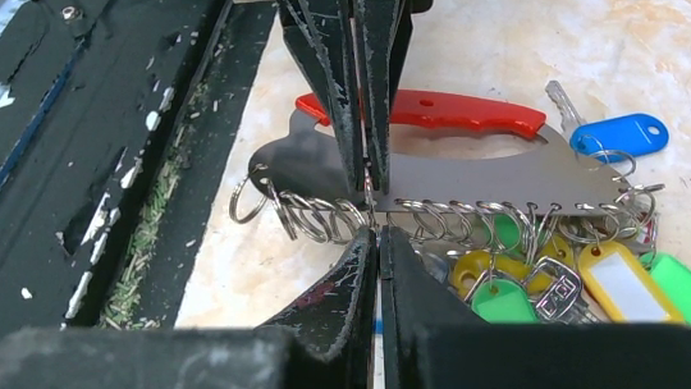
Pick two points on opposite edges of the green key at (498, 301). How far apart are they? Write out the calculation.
Real size: about 2.1 cm
Endpoints: (471, 301), (527, 301)
Size in pixels = 527 - 471 = 56 px
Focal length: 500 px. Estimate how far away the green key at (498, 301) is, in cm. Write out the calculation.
Distance from the camera = focal length * real size / size in pixels = 500 * 2.1 / 56 = 18.8 cm
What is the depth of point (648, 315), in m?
0.186
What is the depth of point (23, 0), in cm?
30.3
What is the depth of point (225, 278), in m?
0.207
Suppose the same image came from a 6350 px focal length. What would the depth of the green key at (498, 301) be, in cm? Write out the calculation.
Distance from the camera = focal length * real size / size in pixels = 6350 * 2.1 / 56 = 238.1 cm
